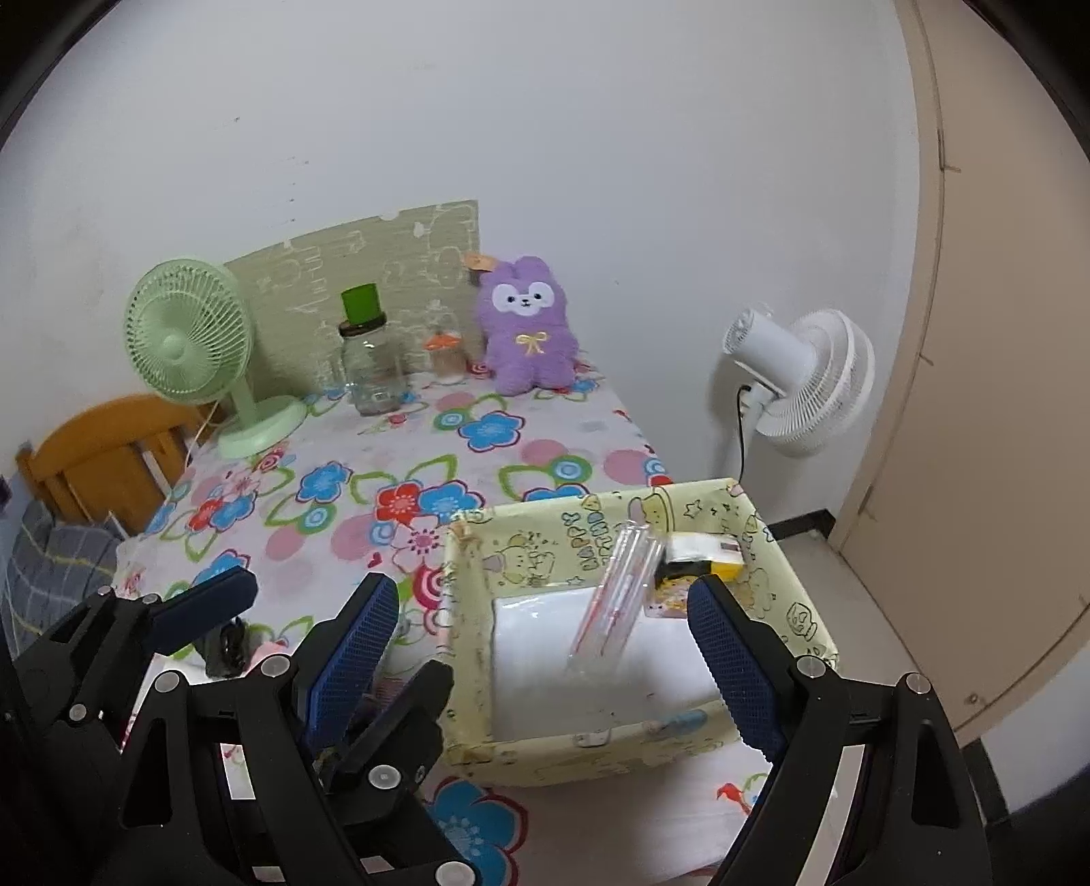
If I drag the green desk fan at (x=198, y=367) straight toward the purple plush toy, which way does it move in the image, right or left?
Right

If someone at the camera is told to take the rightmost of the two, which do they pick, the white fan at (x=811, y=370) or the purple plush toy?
The white fan

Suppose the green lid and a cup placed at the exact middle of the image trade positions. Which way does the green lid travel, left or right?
Right

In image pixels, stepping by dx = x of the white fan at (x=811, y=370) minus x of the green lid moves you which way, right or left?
Right

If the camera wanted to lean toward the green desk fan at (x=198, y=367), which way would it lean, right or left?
Left

